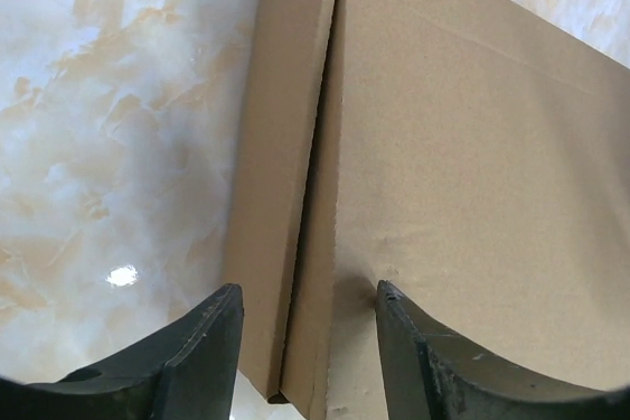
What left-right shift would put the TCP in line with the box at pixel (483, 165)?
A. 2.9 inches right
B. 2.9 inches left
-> A.
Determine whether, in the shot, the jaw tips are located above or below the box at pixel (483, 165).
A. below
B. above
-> A.
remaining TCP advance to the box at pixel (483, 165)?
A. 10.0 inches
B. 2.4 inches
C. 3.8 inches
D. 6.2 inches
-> B.
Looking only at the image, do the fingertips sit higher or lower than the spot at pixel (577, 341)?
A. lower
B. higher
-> B.
